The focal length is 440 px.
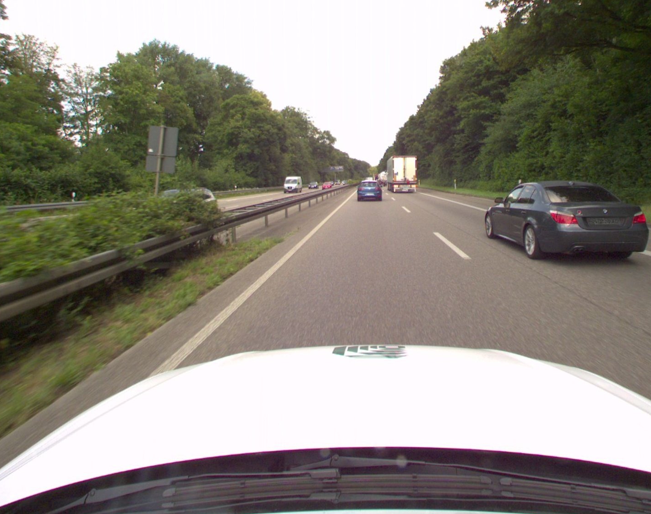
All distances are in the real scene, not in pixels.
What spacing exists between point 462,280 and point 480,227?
7.19 m

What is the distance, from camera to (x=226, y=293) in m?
6.33

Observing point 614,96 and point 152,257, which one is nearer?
point 152,257

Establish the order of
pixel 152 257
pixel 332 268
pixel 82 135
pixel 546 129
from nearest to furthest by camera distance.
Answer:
1. pixel 152 257
2. pixel 332 268
3. pixel 546 129
4. pixel 82 135

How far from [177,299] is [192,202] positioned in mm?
4076

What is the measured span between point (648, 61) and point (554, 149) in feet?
24.3

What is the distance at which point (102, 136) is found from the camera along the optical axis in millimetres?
56876

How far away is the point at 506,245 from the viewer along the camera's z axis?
9.62 meters

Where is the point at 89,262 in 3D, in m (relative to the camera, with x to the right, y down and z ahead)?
(-2.58, 0.01, 5.24)

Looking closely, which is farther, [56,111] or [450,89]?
[56,111]

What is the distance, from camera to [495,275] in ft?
22.4

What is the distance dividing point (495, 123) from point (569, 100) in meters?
13.2

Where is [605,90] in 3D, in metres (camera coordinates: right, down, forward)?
(14.78, -8.51, 21.12)

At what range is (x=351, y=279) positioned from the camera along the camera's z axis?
22.5 ft

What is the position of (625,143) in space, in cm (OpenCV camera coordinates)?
(1351, -494, 1833)

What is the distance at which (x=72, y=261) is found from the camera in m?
4.74

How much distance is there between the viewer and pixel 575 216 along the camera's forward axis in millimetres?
6498

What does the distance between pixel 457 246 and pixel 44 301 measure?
763 centimetres

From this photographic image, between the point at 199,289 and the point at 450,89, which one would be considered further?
the point at 450,89

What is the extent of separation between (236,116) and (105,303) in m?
70.5

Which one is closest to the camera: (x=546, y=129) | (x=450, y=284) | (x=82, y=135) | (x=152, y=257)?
(x=450, y=284)

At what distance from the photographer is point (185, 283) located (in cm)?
664

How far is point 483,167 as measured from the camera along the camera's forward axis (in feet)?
138
